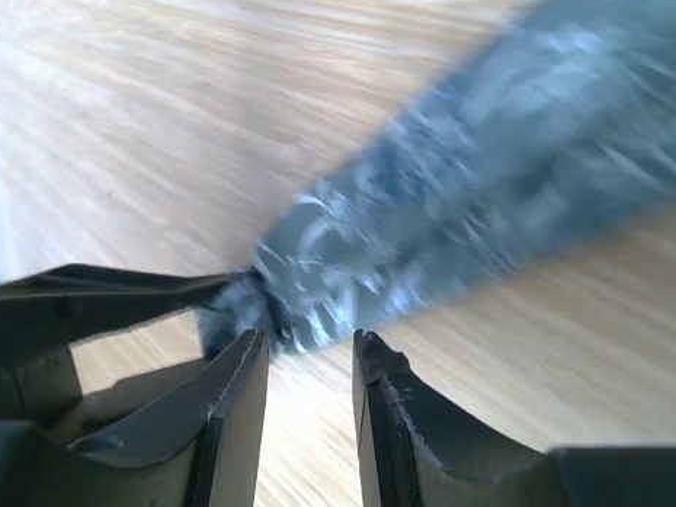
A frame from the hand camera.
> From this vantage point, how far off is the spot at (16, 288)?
Looks like 0.182m.
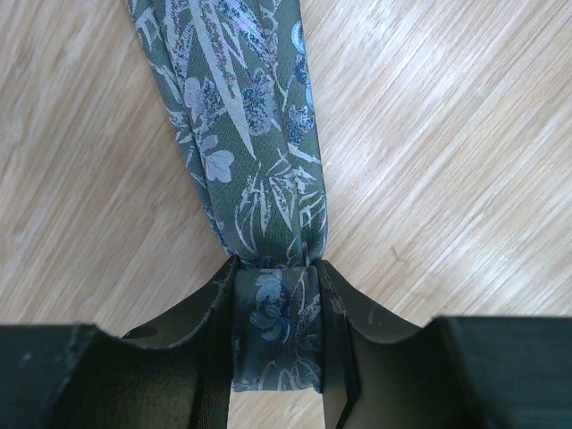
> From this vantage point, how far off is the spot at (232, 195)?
Looks like 0.132m.
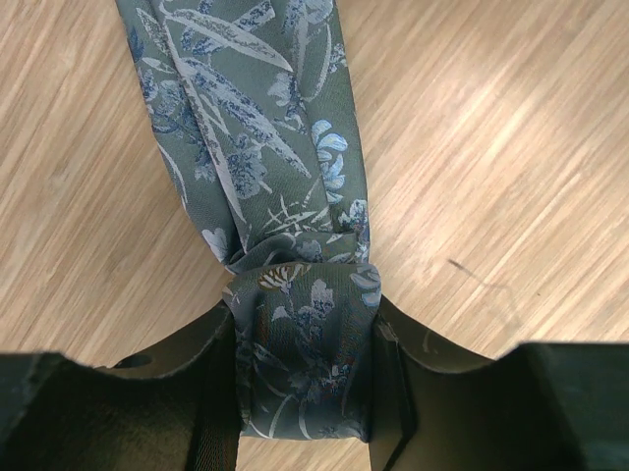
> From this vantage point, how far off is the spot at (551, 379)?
Looks like 0.033m.
